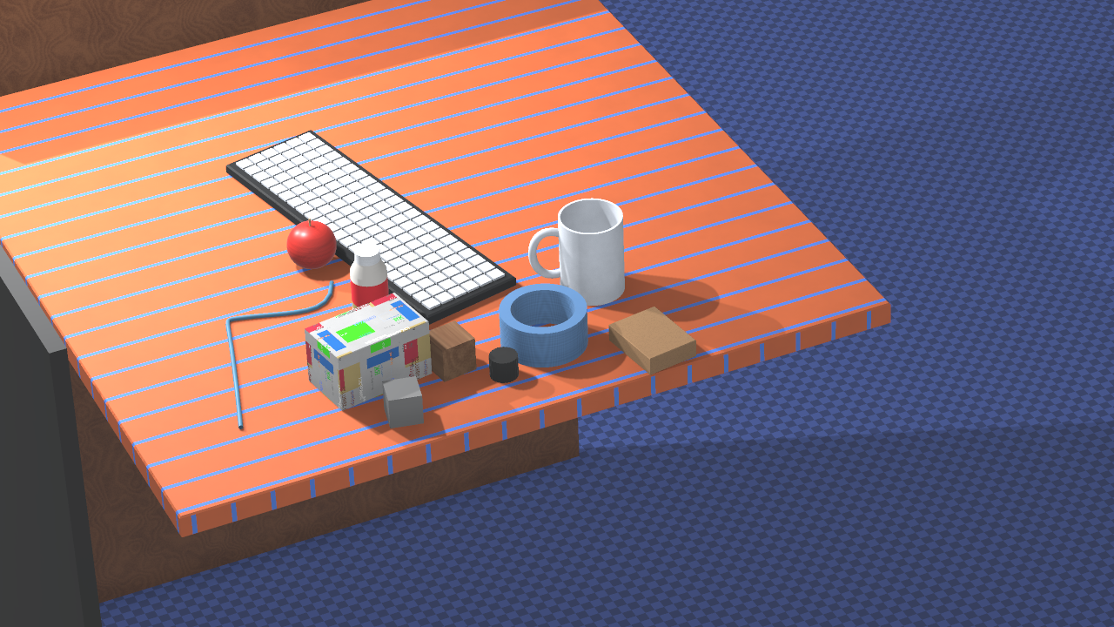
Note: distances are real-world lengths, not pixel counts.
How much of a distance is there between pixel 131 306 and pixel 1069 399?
1.787 m

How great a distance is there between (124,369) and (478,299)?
0.428m

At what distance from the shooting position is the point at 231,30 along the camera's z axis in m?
5.232

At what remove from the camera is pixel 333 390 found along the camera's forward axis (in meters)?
4.539

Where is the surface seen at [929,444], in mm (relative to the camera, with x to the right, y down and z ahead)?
(554, 195, 5884)

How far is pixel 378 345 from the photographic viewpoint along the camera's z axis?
452.3cm

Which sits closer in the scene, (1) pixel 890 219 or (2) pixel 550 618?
(2) pixel 550 618

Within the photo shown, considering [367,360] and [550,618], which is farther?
[550,618]

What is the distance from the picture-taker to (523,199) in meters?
4.891

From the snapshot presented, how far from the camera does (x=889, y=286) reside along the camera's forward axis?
6.226 meters

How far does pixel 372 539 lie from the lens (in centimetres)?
573.9

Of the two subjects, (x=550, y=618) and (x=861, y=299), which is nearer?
(x=861, y=299)

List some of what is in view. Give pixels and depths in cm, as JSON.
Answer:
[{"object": "bottle", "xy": [367, 275], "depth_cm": 464.3}, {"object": "keyboard", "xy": [373, 217], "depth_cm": 483.9}]

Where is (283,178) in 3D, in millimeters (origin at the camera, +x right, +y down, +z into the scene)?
(-340, -167, 4916)

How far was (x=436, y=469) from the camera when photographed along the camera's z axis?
5.782m

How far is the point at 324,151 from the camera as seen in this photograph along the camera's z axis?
4.966 m

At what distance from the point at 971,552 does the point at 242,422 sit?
4.952 feet

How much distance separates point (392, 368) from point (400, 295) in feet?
0.567
